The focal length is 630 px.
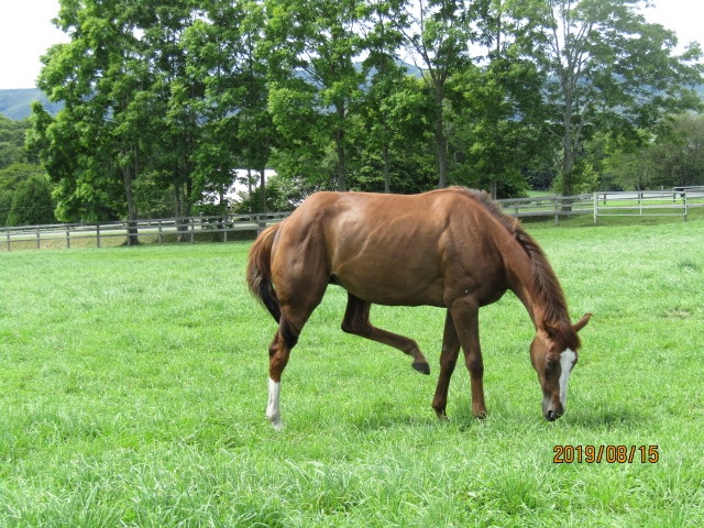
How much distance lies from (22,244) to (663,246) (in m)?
37.6

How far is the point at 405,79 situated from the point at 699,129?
53438mm

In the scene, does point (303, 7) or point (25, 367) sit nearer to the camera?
point (25, 367)

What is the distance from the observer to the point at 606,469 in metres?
3.41

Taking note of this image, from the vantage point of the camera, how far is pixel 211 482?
3219 mm

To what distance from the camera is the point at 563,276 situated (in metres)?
12.0

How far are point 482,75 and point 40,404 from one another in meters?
33.5

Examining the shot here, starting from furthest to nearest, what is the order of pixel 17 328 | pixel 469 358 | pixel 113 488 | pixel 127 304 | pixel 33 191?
pixel 33 191 > pixel 127 304 > pixel 17 328 > pixel 469 358 > pixel 113 488

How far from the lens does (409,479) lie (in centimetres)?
323

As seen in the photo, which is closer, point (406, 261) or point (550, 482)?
point (550, 482)

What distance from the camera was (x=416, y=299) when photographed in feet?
17.9

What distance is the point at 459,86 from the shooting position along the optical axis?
35.2 meters

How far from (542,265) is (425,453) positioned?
1.96 m

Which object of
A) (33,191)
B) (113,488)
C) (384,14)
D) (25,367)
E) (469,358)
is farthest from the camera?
(33,191)

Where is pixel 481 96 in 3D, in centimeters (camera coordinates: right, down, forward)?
(713, -925, 3494)

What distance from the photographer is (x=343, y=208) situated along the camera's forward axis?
5.77 metres

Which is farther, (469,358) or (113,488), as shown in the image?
(469,358)

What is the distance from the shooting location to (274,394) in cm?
525

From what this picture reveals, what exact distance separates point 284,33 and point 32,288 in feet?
79.5

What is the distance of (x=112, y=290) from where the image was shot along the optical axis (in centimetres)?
1216

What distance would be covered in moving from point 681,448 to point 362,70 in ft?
106

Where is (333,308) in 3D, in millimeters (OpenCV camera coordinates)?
(-291, 713, 10148)

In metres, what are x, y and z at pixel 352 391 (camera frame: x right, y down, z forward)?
(0.01, 1.23, 6.14)
